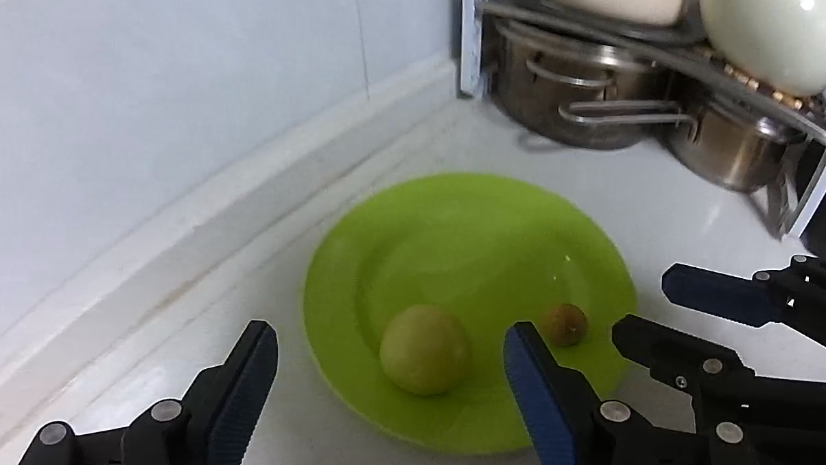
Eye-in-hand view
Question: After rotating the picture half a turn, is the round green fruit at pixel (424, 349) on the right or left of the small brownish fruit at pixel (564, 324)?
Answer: right

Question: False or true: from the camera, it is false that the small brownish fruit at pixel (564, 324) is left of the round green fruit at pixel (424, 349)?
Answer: true

